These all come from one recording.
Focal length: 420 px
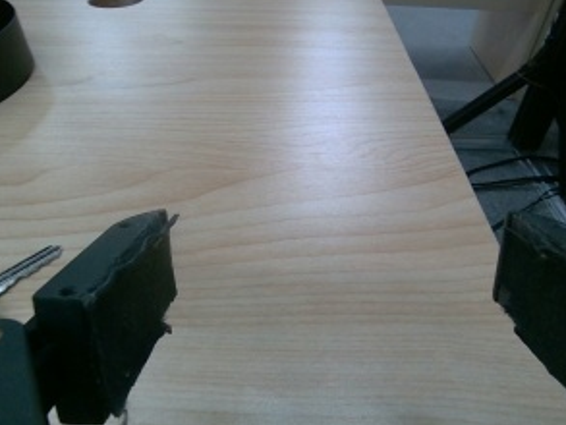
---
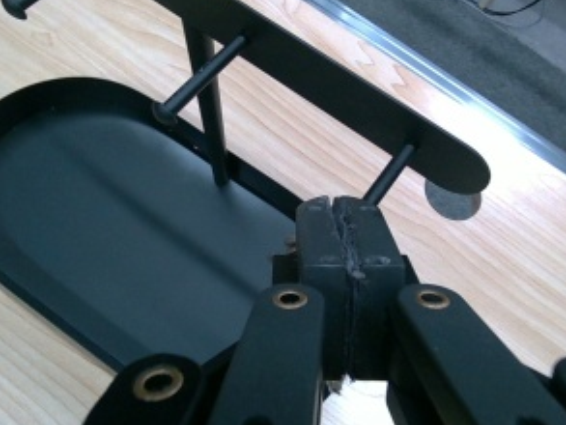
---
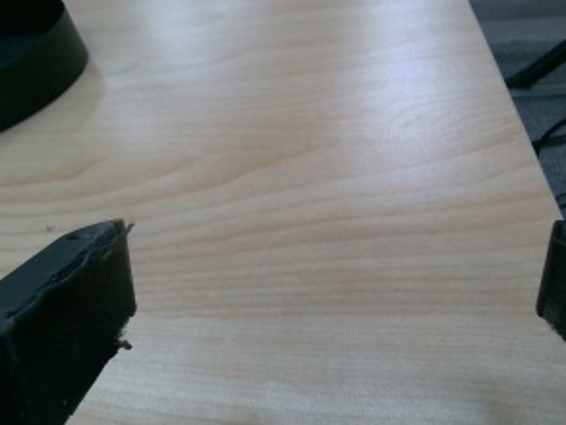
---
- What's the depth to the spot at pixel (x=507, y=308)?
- About 4.9 inches.
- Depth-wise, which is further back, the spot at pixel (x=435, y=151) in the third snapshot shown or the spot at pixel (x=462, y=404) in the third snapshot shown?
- The spot at pixel (x=435, y=151) in the third snapshot shown.
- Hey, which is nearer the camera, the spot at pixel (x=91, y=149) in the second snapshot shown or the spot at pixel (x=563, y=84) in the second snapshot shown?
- The spot at pixel (x=91, y=149) in the second snapshot shown.
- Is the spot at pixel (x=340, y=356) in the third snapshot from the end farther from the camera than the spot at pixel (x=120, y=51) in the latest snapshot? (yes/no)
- No.
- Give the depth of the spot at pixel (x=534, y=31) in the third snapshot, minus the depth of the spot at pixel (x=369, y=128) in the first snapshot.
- 48.8 inches.
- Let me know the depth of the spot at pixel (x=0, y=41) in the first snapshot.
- About 9.7 inches.
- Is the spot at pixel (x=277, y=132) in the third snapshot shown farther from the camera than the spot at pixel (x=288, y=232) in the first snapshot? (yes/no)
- Yes.
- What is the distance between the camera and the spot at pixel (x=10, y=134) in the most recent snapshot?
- About 9.6 inches.
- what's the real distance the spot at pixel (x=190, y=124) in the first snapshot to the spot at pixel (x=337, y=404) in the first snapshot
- About 6.6 inches.
